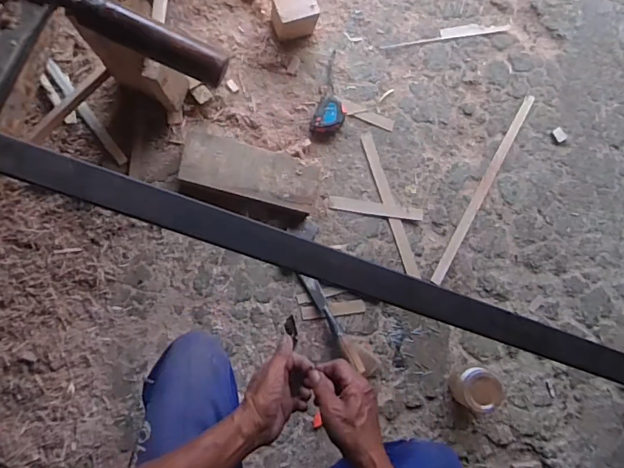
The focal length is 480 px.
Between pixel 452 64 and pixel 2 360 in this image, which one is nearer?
pixel 2 360

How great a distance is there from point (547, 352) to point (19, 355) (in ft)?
3.194

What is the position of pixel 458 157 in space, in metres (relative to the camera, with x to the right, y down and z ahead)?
(0.372, -0.194, 1.213)

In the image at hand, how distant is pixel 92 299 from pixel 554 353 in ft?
3.102

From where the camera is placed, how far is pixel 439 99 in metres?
1.223

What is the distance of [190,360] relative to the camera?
68.2cm

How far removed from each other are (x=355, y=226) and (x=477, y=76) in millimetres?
510

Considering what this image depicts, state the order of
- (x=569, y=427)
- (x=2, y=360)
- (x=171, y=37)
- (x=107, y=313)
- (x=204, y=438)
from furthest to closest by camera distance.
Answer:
(x=569, y=427) > (x=107, y=313) > (x=2, y=360) > (x=204, y=438) > (x=171, y=37)

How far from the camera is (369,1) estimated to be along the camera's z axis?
1218mm

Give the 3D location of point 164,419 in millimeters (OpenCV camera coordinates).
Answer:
(-191, 239, 626)

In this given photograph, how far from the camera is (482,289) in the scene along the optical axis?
3.893 feet

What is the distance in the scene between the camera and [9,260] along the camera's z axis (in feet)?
3.226

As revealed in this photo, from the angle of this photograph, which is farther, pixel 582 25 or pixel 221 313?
pixel 582 25

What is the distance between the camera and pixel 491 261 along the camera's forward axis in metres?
1.195

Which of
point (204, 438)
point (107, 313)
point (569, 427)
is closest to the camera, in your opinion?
point (204, 438)

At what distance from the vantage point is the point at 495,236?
1200 mm

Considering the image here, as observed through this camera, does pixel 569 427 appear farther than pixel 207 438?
Yes

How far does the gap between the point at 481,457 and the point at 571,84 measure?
980 millimetres

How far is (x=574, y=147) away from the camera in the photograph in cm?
124.0

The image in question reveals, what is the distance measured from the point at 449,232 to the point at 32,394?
0.984m

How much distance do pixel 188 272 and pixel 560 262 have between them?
0.927 metres

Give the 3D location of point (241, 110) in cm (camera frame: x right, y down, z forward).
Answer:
(-16.7, -29.6, 114.9)

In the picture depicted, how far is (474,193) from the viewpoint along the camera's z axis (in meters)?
1.201
